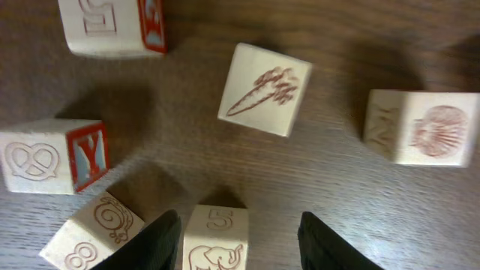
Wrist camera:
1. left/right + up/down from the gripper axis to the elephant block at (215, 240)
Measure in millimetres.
10 to the left; 21 down
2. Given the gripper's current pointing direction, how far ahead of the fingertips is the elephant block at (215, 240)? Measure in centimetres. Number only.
1.0
